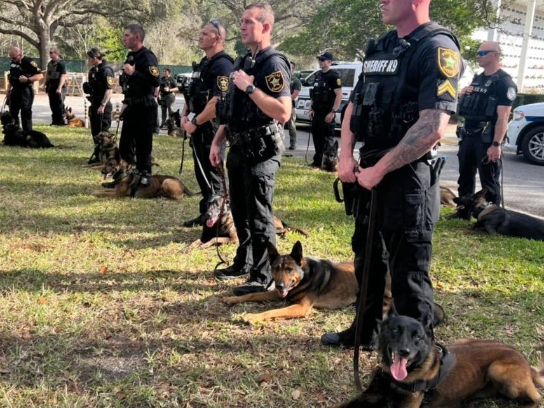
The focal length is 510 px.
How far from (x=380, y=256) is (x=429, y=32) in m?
1.32

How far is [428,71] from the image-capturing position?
2.46 m

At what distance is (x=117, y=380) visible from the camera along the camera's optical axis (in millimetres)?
2901

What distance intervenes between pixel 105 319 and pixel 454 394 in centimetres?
231

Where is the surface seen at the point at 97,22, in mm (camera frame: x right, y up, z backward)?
(-11263, 11713, -31952)

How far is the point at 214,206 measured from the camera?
499 cm

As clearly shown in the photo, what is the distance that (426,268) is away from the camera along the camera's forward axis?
2778mm

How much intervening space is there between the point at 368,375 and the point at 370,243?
36.3 inches

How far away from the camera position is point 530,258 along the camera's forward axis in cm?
532

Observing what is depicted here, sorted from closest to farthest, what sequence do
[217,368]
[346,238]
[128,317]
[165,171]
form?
[217,368], [128,317], [346,238], [165,171]

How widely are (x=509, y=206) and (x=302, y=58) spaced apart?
4341 centimetres

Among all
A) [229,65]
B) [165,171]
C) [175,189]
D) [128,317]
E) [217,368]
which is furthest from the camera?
[165,171]

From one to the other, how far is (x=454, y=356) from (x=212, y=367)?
1383 millimetres

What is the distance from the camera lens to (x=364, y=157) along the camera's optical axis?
286cm

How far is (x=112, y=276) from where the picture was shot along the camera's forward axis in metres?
4.36

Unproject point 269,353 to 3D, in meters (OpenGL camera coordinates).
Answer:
(-0.02, -0.96, -3.30)

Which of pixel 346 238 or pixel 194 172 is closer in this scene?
pixel 346 238

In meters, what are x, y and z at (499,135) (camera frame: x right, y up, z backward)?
(2.66, 0.81, -6.12)

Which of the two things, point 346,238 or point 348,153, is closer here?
point 348,153

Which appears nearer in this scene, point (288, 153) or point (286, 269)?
point (286, 269)

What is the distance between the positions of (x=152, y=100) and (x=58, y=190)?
196 centimetres

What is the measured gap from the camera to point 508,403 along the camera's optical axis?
2.88m

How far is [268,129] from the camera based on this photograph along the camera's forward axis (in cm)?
376
